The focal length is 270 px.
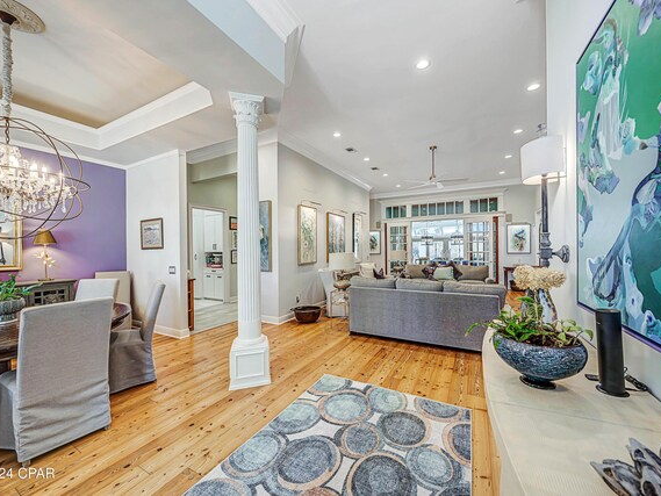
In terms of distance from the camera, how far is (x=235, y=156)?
5008mm

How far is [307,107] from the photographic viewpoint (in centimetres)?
362

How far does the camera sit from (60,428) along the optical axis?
1882 mm

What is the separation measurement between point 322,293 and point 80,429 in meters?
4.19

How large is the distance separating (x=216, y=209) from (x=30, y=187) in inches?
132

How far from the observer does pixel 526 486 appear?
56 centimetres

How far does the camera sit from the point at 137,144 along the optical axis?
387 centimetres

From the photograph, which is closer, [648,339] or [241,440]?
[648,339]

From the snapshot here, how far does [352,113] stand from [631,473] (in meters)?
4.01

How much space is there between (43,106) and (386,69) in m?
4.24

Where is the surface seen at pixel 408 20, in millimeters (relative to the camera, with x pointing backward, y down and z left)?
(-2189, -1869, -647)

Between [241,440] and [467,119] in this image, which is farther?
[467,119]

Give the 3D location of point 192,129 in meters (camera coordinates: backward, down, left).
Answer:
(-3.41, -1.46, 1.68)

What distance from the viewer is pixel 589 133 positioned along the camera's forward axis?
1162 mm

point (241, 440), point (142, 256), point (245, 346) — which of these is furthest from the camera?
point (142, 256)

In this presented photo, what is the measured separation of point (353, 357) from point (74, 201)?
4.67 metres

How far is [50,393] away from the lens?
1.83 metres

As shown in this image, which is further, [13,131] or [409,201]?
[409,201]

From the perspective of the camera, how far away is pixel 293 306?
5016mm

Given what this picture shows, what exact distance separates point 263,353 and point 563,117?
9.72 ft

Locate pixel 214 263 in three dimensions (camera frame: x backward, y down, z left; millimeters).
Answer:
(-7115, 387, 2958)

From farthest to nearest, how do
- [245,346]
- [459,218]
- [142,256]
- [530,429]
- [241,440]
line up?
1. [459,218]
2. [142,256]
3. [245,346]
4. [241,440]
5. [530,429]

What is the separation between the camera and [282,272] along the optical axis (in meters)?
4.74
